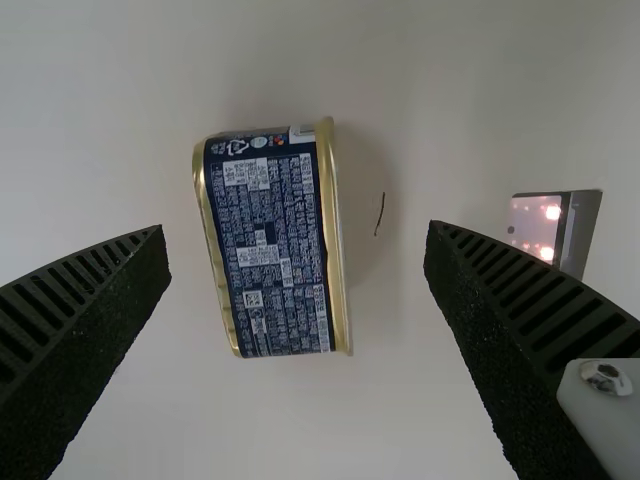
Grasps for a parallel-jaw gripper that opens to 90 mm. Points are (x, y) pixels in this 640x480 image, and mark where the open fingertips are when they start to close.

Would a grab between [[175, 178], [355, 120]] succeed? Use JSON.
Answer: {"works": true}

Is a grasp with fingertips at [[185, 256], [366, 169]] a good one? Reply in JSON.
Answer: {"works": true}

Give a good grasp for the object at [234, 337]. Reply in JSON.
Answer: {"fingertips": [[194, 248], [360, 228]]}

